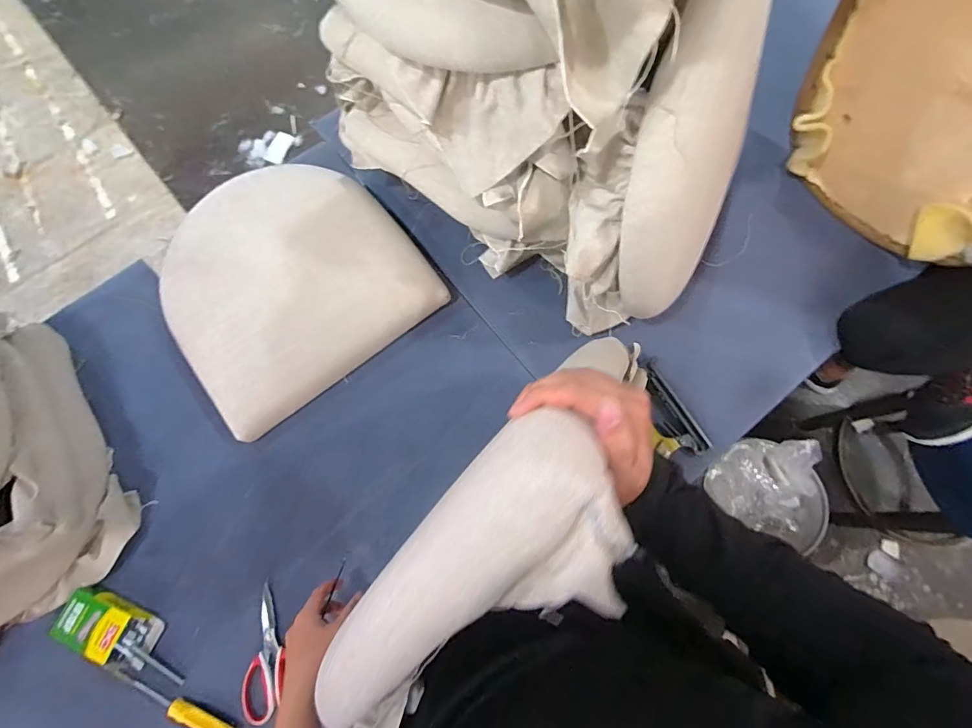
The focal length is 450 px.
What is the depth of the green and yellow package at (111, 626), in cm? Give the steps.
Edges: (63, 605), (150, 653)
Actual size ≈ 16.0 cm
Apparent size = sqrt((150 - 63)^2 + (653 - 605)^2) = 99 px
Distance = focal length * actual size / apparent size = 450 * 16.0 / 99 = 72.7 cm
